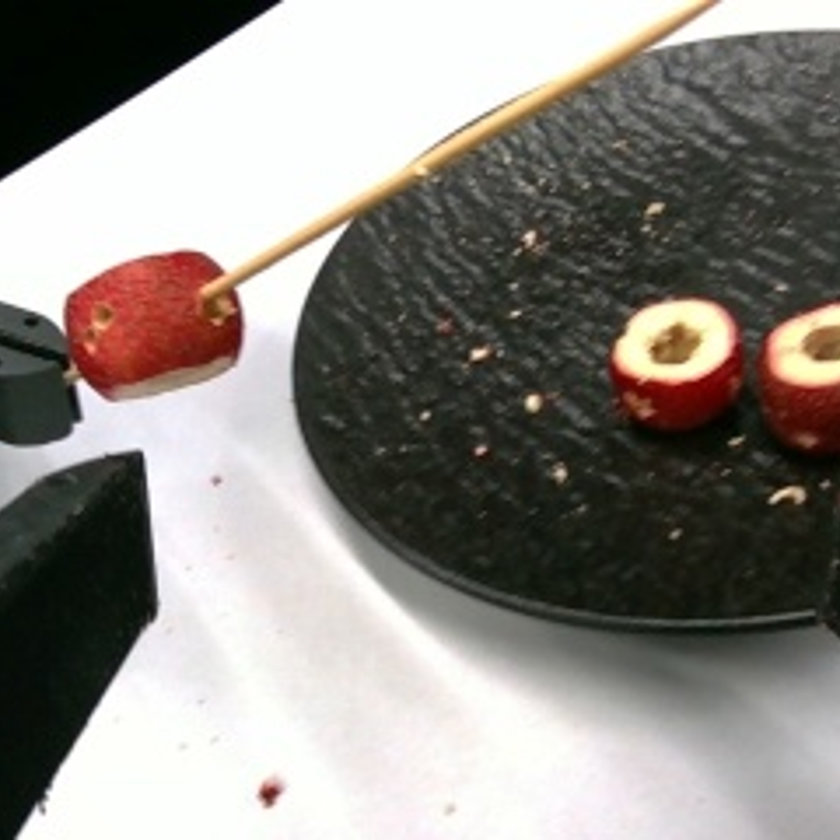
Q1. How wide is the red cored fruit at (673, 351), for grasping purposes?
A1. 2.7 centimeters

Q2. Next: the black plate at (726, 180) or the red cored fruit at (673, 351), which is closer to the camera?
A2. The red cored fruit

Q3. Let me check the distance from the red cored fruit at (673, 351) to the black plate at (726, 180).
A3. 7.8 centimeters

